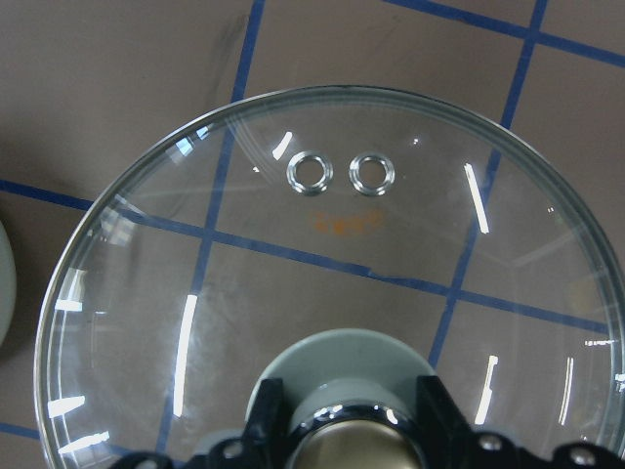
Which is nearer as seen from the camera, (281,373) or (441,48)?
(281,373)

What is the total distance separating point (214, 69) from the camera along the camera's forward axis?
1.289 ft

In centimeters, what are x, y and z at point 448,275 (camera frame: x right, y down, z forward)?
(11.8, 3.9, 41.0)

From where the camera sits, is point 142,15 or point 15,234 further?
point 15,234

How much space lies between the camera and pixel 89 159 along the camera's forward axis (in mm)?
404

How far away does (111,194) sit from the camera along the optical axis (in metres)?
0.174

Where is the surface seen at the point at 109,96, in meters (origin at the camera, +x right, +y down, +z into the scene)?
(-0.183, -0.119, 0.396)

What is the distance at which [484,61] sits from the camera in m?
0.394

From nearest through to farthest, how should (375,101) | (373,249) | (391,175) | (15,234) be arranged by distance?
(375,101)
(391,175)
(373,249)
(15,234)

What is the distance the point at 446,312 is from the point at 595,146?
202 millimetres

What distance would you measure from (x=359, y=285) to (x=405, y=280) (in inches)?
1.61

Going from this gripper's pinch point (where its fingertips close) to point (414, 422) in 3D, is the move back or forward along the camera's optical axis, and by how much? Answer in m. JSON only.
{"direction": "back", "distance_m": 0.028}

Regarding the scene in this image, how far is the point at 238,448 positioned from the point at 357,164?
15.2 cm

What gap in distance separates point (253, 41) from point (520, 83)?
23.7 cm

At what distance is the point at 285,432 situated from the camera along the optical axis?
5.22 inches

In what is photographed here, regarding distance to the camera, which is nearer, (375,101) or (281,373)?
(281,373)

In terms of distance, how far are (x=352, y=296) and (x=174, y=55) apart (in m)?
0.261

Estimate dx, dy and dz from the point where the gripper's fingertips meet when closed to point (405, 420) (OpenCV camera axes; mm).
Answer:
(14, -7, -32)

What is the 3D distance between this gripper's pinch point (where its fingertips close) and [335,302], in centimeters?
23.4

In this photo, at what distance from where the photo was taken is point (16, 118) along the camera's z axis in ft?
1.304

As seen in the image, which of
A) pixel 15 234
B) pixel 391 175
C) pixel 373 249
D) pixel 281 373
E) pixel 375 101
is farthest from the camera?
pixel 15 234

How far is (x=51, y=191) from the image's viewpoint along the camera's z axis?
40.8 cm

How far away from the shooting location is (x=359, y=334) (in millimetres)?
152

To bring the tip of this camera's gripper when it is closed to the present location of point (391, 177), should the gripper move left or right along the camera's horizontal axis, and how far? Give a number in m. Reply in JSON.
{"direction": "right", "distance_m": 0.029}

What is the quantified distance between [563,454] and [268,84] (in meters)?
0.358

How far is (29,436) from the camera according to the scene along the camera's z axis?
17.53 inches

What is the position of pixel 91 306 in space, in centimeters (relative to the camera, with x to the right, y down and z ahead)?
(-9.5, 3.1, 18.8)
